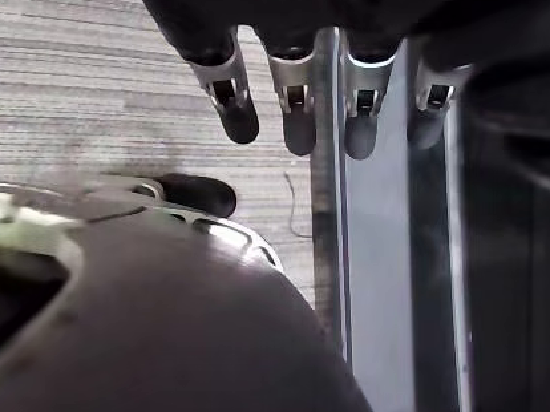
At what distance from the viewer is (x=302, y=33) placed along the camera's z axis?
0.10 metres

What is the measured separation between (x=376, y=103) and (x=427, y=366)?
1.683 ft

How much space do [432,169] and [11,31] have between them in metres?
0.55

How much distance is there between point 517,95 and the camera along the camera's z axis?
64mm

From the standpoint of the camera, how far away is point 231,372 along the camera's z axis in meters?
0.07

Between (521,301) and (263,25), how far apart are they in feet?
2.17

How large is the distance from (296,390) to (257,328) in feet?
0.06

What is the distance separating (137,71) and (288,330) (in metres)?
0.57

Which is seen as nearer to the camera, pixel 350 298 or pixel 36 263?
pixel 36 263

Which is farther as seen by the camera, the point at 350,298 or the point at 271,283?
the point at 350,298

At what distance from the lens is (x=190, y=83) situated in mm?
601

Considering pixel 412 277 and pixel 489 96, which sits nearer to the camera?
pixel 489 96

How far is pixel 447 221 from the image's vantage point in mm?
551

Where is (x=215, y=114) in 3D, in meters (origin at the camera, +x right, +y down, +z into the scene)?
(-0.079, -0.126, 0.609)

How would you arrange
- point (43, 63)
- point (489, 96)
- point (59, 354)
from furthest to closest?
point (43, 63) → point (59, 354) → point (489, 96)

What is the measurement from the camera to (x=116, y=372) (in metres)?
0.08

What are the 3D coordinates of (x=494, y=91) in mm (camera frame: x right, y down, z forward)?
(38, -20, 68)

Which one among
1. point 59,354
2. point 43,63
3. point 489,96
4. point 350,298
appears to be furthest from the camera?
point 43,63

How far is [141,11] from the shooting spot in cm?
59.0

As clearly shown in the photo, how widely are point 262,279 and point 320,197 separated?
54.3 cm

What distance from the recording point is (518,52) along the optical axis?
0.194 ft

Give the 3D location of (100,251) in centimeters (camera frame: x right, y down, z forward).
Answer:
(-4.9, 1.4, 12.6)

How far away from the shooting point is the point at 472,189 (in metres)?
0.56
